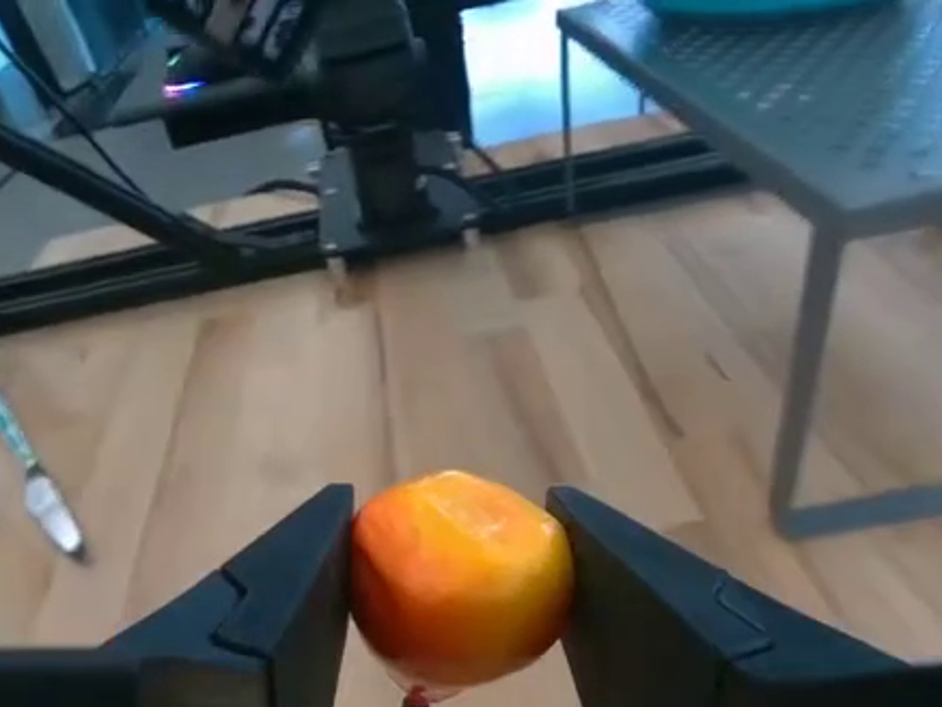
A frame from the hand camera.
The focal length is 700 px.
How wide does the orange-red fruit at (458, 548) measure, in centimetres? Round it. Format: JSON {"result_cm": 3}
